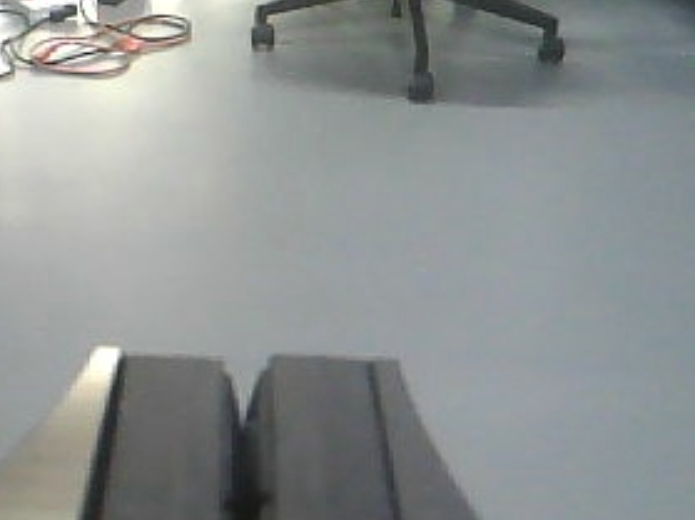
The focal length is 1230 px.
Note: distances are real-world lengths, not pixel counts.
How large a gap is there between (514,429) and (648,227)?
0.626 meters

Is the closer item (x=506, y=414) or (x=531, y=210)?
(x=506, y=414)

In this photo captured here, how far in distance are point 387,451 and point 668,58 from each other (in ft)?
9.236

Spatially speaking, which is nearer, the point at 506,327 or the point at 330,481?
the point at 330,481

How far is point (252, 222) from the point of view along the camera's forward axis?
6.421 feet

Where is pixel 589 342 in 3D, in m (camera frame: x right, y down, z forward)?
(0.332, 0.112, 1.768)

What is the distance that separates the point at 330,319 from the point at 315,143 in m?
0.589

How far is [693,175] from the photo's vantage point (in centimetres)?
226.4

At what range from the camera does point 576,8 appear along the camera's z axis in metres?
3.060

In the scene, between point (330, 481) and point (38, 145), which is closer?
point (330, 481)

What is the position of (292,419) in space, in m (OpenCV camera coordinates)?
(-0.005, 0.014, 0.108)

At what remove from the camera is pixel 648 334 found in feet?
5.909

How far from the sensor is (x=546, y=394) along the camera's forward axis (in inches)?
65.05

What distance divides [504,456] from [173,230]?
65.2 centimetres

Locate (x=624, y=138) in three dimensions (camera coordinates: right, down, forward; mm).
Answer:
(519, -233, 2387)

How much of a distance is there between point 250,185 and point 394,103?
48.7cm

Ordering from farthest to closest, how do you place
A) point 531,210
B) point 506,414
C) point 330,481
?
point 531,210
point 506,414
point 330,481

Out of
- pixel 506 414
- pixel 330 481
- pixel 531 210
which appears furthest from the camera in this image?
pixel 531 210

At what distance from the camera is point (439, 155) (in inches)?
88.68

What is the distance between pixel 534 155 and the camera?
228.8cm

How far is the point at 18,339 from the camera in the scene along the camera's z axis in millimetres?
1607

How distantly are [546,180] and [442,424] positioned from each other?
0.743 meters

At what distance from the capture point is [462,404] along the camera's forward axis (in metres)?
1.617
